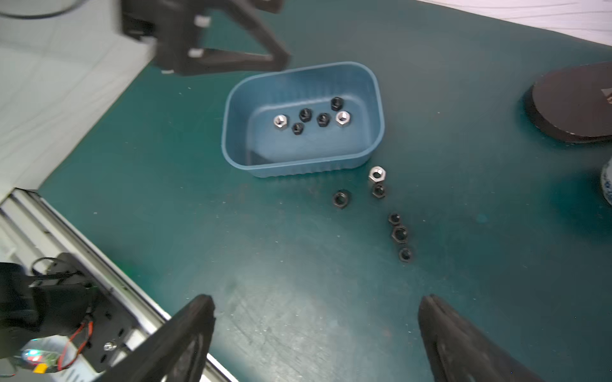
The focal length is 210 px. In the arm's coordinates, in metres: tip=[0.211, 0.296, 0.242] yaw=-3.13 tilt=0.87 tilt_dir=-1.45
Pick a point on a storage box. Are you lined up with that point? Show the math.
Storage box: pixel (298, 169)
Going straight down, the gripper lands at: (333, 292)
Gap right in the picture ≈ -0.048 m
Gap up in the picture ≈ 0.168 m
Picture right, in the arm's axes = (cos(yaw), sin(yaw)) = (cos(-3.13), sin(-3.13)) = (-1.000, -0.012)
Picture up, in the arm's axes = (-sin(yaw), cos(yaw)) = (0.012, -1.000)
Move = gap right * picture right + gap up * picture up = -0.048 * (-1.000, -0.012) + 0.168 * (0.012, -1.000) = (0.050, -0.167) m
Target = tip + move = (0.211, 0.296) + (0.050, -0.167) = (0.261, 0.129) m
Length of the move = sqrt(0.050^2 + (-0.167)^2) = 0.174 m
Lined up (within 0.02 m)? 0.174 >= 0.02, so no
